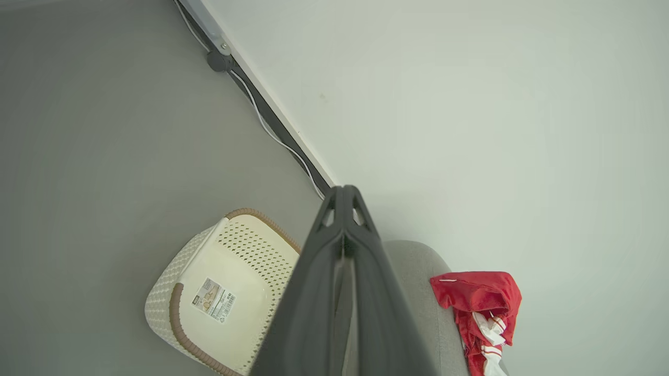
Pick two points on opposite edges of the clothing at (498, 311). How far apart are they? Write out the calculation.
Real span ≈ 13.7 cm
Endpoints: (459, 330), (520, 302)
Span in the image = sqrt((520 - 459)^2 + (330 - 302)^2) = 67 px
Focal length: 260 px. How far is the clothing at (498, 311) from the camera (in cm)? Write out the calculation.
Depth = focal length * real span / span in the image = 260 * 13.7 / 67 = 53.2 cm
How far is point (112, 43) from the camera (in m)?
0.418
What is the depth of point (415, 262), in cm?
63.6
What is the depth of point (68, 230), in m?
0.314
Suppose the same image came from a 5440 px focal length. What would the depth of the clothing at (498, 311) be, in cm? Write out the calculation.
Depth = focal length * real span / span in the image = 5440 * 13.7 / 67 = 1112.4 cm
